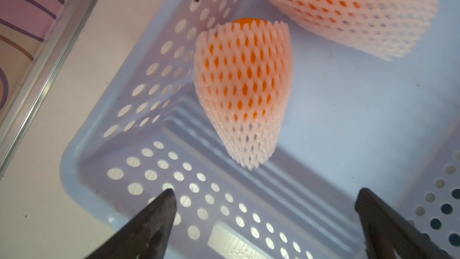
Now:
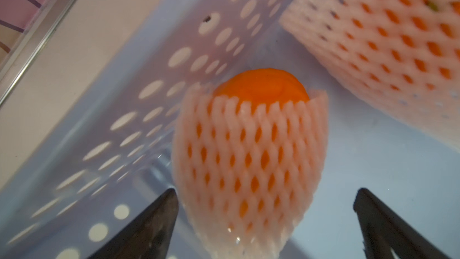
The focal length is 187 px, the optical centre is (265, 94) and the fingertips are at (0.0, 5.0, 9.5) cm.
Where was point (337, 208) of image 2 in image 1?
[312, 117]
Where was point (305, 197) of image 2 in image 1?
[281, 83]
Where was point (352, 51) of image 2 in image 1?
out of view
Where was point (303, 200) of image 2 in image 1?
[277, 84]
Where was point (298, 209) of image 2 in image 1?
[278, 91]
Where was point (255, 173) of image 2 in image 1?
[248, 65]
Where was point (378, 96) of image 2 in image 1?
[318, 20]
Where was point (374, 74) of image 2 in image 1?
[311, 4]
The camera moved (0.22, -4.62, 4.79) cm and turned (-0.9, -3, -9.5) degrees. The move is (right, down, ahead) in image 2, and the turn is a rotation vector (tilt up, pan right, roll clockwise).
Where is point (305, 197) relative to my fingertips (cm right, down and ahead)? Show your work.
Same point in image 1: (281, 83)
Lens distortion: small
Corrected for the turn = (281, 83) rotated by (0.9, 3, 9.5) degrees = (293, 84)
Disparity in y = 84 − 197 = -113 px
Pixels from centre = 84 − 94 = -10 px
Depth = (focal length × move down − pixels from centre × move ahead) / disparity = (187 × (-4.62) − (-10) × 4.79) / (-113) = (-863.94 − (-47.9)) / (-113) = -816.04 / (-113) = 7.2 cm
Right of the camera ≈ 1.5 cm
Down from the camera ≈ 3.7 cm
From the fingertips = (right, down, depth) − fingertips = (1.5, 3.7, 7.2) − (0.0, 5.0, 9.5) = (1.5, -1.3, -2.3) cm
Between the fingers? no
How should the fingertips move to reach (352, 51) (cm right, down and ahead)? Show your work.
Same point in image 1: out of view, so can't triangulate
Estimated depth ≈ 7.9 cm
Right of the camera = (x − centre x) × depth / focal length = (352 − 265) × 7.9 / 187 = 3.7 cm
Down from the camera = (y − centre y) × depth / focal length = (51 − 94) × 7.9 / 187 = -1.8 cm
From the fingertips = (right, down, depth) − fingertips = (3.7, -1.8, 7.9) − (0.0, 5.0, 9.5) = (3.7, -6.8, -1.6) cm
Between the fingers? no
